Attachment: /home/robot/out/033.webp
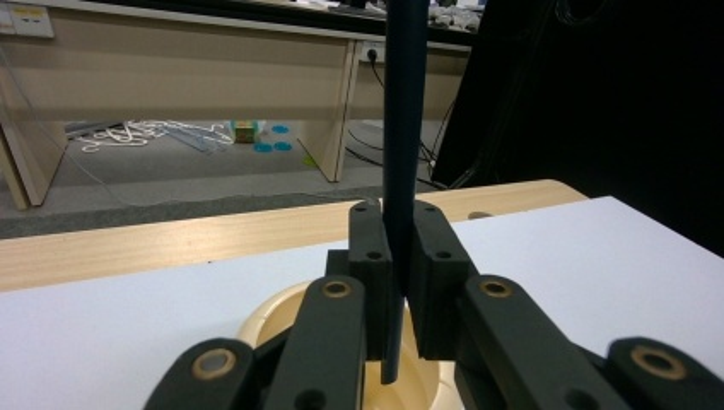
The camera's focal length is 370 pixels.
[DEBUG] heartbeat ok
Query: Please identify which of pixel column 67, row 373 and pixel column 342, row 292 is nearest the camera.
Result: pixel column 342, row 292
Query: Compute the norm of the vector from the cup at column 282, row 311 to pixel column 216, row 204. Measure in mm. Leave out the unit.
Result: 1495
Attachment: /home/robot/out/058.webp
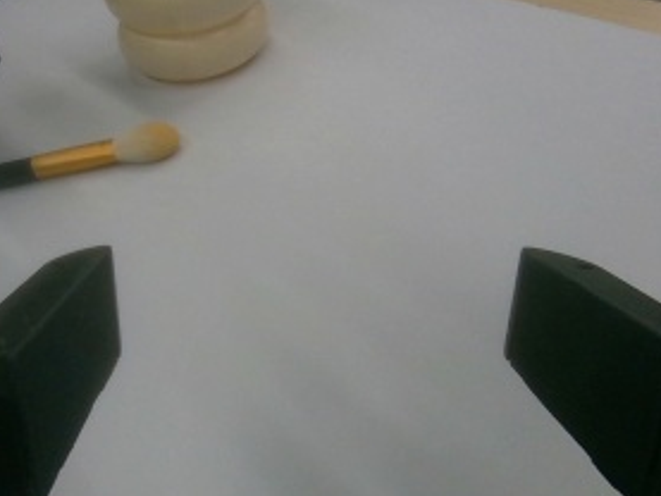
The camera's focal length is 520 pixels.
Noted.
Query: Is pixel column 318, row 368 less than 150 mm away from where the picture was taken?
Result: No.
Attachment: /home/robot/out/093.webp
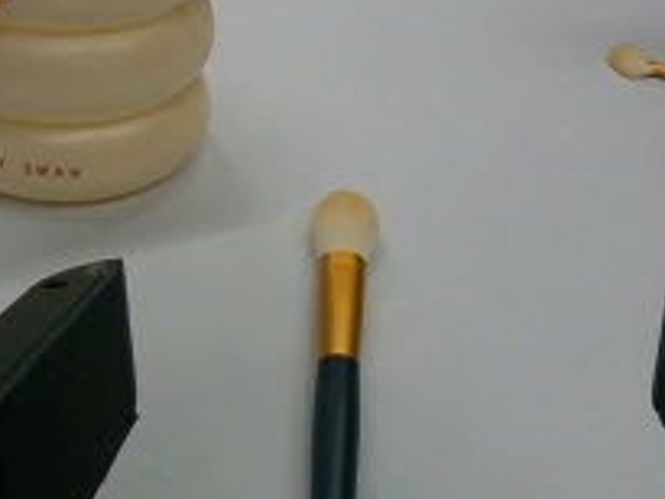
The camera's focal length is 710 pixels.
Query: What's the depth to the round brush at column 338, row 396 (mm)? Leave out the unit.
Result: 195
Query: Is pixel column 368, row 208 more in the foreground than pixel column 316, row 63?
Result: Yes.
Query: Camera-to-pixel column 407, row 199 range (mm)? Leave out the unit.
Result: 287
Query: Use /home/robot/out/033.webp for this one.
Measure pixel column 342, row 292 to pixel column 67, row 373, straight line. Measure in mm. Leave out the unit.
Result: 252
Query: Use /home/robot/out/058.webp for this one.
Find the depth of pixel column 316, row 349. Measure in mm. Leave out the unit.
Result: 202
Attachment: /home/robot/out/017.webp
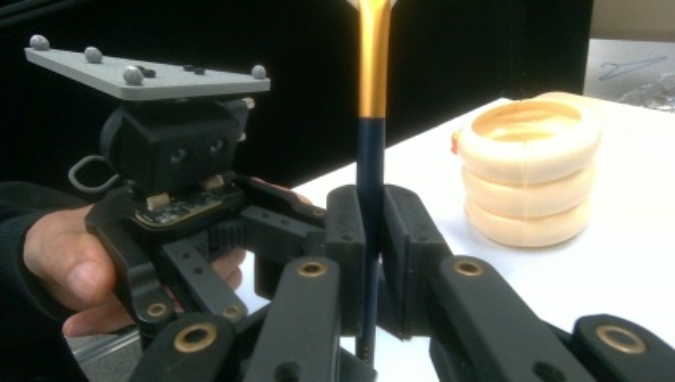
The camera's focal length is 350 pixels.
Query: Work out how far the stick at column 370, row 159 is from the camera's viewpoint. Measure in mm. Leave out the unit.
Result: 87
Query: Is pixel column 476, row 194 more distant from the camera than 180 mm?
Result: Yes.
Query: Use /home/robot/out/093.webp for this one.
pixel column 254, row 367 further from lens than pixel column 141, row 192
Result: No.
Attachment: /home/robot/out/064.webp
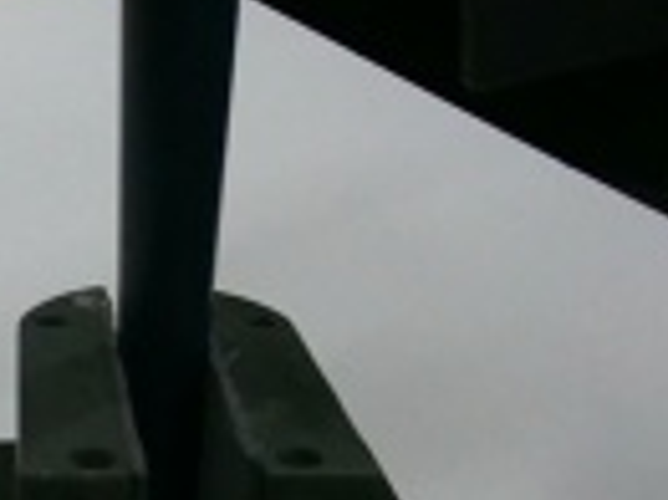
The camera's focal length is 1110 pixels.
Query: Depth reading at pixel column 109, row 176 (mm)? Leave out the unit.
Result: 420
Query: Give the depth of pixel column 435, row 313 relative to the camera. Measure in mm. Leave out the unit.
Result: 419
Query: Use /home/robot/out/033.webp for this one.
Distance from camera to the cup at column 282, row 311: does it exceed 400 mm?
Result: No.
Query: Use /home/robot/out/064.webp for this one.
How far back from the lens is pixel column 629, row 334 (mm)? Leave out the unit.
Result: 452
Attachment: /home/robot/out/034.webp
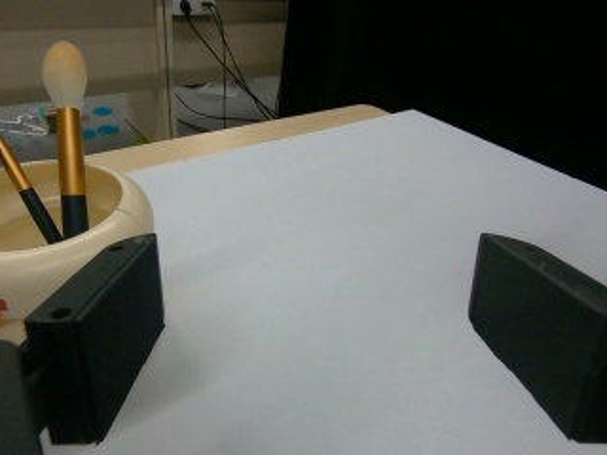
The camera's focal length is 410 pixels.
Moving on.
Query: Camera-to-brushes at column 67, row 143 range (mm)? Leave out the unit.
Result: 206
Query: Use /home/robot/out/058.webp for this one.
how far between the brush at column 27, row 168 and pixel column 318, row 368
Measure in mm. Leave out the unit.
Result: 194
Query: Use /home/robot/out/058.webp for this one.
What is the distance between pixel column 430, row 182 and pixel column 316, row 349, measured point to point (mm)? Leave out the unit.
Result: 108
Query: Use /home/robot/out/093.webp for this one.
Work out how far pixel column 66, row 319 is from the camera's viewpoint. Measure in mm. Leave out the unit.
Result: 81
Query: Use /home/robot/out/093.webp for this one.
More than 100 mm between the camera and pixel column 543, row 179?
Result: Yes.
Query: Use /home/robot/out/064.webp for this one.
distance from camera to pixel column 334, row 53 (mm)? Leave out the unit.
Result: 608
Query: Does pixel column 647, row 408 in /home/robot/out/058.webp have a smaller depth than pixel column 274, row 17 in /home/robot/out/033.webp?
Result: Yes.
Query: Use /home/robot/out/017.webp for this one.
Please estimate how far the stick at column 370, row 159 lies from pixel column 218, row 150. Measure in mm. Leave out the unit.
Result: 106
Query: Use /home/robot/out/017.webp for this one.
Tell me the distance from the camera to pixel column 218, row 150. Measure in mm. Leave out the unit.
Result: 170
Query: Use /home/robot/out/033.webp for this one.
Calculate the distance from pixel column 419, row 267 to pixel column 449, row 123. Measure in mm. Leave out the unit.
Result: 1467
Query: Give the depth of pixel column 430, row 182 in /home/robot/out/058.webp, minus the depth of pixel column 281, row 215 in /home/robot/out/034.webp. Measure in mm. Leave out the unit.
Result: -120
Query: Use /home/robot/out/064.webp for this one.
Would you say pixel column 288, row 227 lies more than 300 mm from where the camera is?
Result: Yes.
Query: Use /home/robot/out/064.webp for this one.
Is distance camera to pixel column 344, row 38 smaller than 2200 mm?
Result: Yes.
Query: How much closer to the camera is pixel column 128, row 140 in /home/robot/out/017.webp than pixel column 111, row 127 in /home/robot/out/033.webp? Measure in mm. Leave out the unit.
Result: 1846
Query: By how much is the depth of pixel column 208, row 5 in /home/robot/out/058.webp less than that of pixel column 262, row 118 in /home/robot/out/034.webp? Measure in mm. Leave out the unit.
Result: 1846
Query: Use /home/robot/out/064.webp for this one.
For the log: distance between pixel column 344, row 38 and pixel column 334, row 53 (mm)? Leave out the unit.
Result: 573
